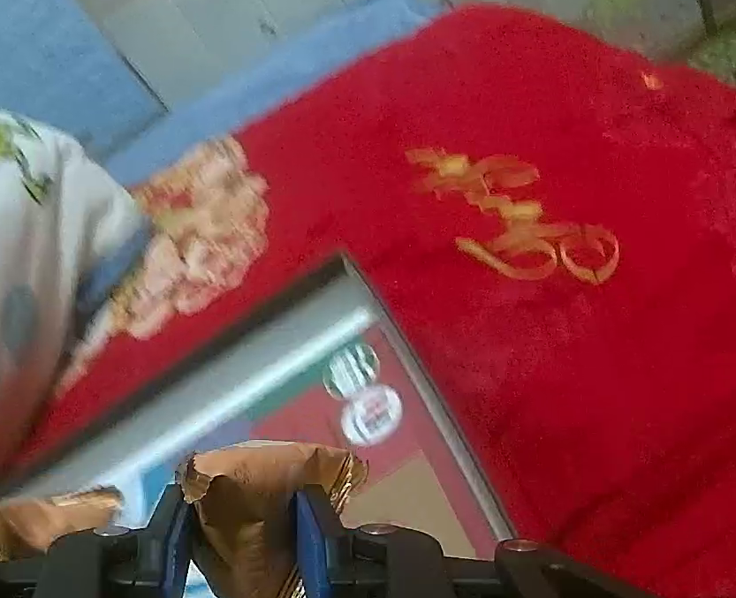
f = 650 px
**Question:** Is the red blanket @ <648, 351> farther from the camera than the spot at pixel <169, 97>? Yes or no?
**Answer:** No.

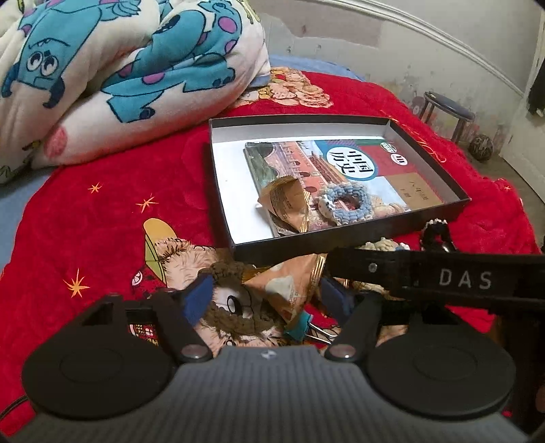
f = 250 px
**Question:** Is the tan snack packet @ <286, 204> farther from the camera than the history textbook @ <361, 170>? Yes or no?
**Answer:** No.

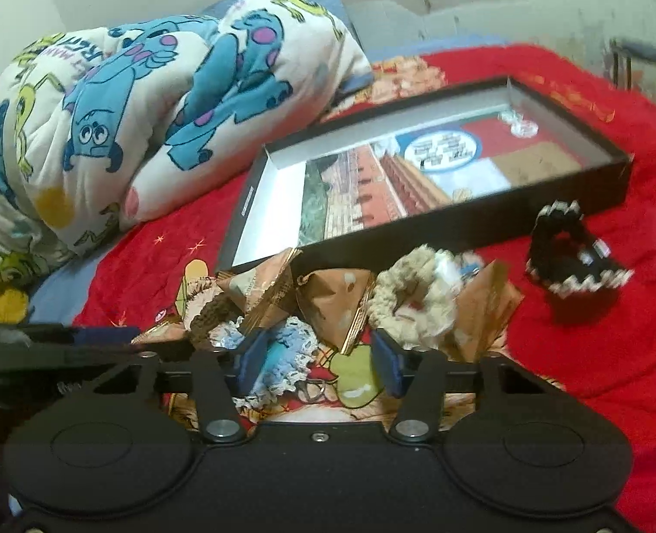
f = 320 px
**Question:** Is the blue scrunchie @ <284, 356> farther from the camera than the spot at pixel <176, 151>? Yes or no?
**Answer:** No.

